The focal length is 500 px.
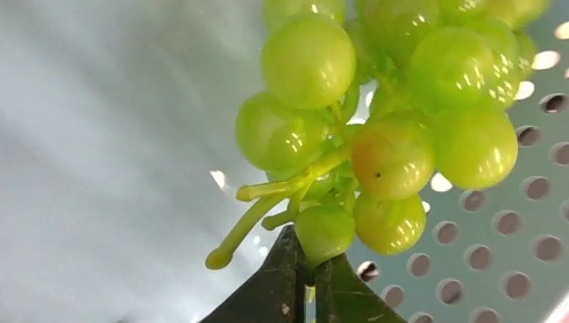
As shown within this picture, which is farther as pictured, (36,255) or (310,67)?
(36,255)

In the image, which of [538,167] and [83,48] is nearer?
[83,48]

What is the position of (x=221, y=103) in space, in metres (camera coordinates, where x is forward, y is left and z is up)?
(0.160, 0.019, 0.018)

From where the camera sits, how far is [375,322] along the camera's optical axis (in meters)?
0.079

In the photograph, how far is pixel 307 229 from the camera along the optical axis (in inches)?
4.66

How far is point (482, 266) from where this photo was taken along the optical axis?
0.525ft

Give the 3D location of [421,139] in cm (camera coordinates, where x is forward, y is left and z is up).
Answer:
(11.2, -3.1, 0.5)

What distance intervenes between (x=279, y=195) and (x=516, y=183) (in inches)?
3.61

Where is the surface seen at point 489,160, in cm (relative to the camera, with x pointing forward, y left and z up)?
(11.2, -4.6, 0.0)

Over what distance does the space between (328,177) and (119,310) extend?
0.320 feet

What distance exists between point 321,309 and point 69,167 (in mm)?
94

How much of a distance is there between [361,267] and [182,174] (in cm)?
7.4

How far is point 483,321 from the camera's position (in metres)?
0.152

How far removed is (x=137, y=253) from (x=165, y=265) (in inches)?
0.45

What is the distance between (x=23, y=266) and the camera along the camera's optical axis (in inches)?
6.02

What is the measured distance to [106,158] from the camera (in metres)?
0.151

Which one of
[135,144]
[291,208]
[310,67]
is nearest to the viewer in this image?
[310,67]

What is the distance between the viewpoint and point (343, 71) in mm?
105

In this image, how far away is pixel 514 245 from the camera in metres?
0.156

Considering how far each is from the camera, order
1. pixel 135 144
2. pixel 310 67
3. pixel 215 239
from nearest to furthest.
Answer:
1. pixel 310 67
2. pixel 135 144
3. pixel 215 239

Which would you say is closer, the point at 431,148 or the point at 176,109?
the point at 431,148

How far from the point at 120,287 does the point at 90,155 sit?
4.9cm

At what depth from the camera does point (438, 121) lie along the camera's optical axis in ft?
0.377
